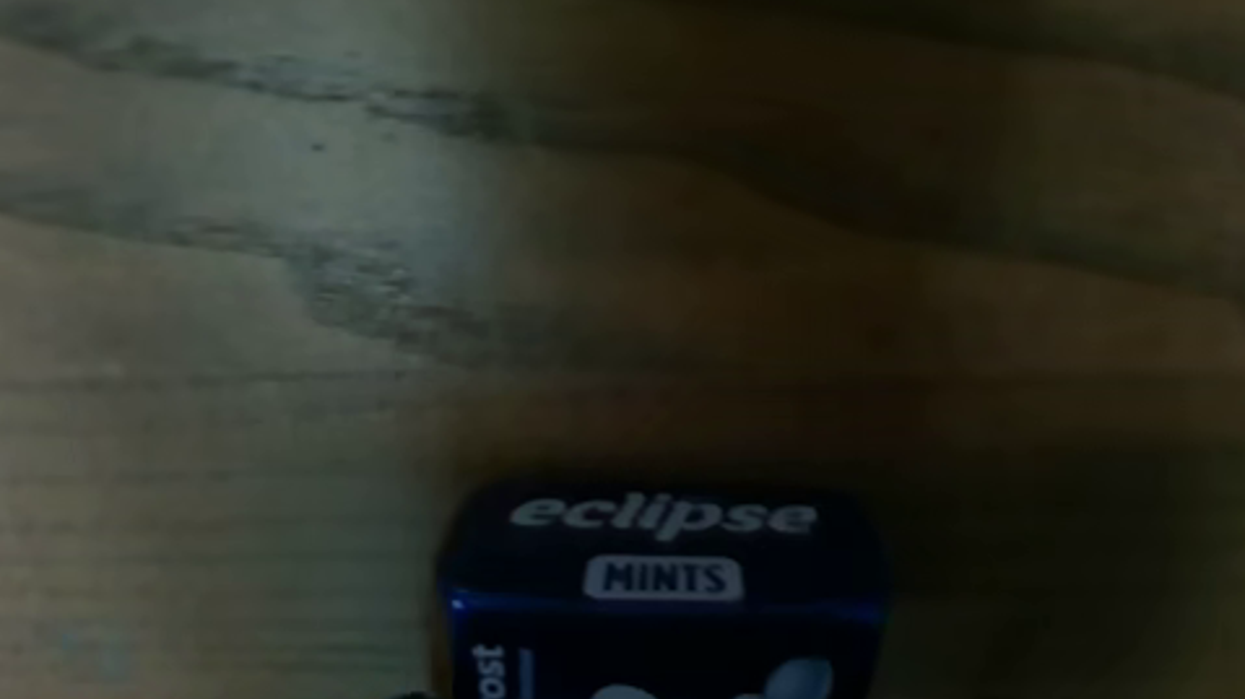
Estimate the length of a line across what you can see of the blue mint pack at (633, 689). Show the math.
Physical span ≈ 3.5 cm
Endpoints: (453, 689), (866, 689)
Apparent span = 866 - 453 = 413 px
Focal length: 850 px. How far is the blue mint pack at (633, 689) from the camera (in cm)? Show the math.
Distance from the camera = focal length × physical span / apparent span = 850 × 3.5 / 413 = 7.2 cm
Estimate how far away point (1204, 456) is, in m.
0.092
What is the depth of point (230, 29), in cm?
7.3
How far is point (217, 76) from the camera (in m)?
0.074
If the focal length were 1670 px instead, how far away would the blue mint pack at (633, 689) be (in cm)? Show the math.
Distance from the camera = focal length × physical span / apparent span = 1670 × 3.5 / 413 = 14.2 cm
